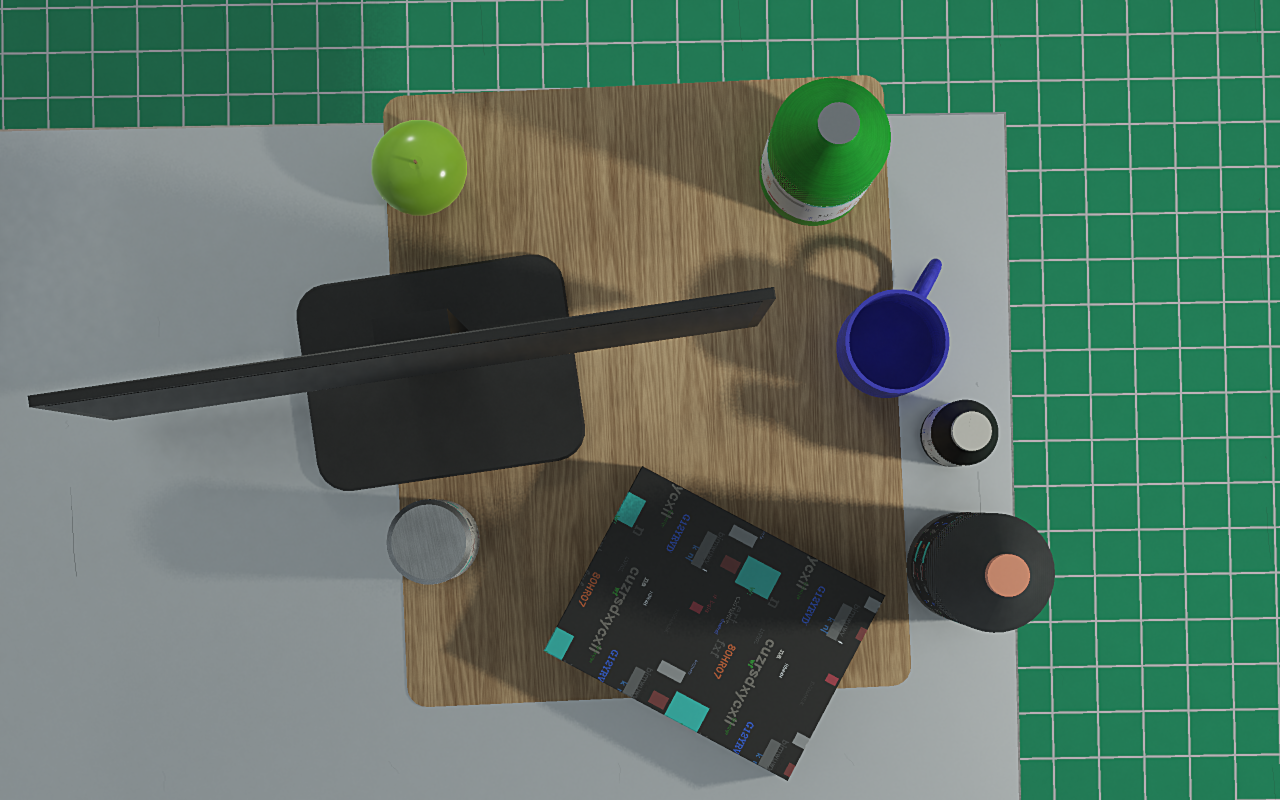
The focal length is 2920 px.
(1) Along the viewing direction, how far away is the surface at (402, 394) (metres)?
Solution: roughly 2.37 m
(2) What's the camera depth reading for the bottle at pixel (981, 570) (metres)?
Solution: roughly 2.10 m
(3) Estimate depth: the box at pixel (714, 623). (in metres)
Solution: roughly 2.32 m
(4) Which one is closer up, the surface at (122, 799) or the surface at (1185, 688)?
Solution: the surface at (122, 799)
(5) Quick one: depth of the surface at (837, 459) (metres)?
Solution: roughly 2.38 m
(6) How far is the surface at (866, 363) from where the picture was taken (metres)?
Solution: roughly 2.38 m
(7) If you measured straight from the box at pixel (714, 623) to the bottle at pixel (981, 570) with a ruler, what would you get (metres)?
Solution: roughly 0.29 m
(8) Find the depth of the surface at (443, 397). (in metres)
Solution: roughly 2.37 m
